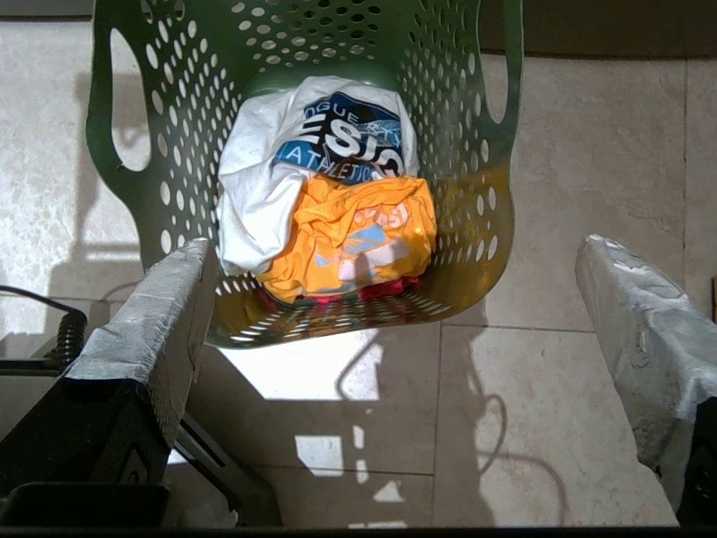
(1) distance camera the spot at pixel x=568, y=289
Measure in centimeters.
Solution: 66 cm.
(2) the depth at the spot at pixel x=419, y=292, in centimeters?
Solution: 53 cm.
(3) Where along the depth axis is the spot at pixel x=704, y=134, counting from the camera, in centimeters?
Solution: 67 cm.
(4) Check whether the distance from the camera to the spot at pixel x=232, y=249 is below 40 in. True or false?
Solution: True.
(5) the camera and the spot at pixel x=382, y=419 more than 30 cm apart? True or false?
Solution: True.
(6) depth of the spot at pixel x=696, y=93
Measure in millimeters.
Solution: 667 mm.
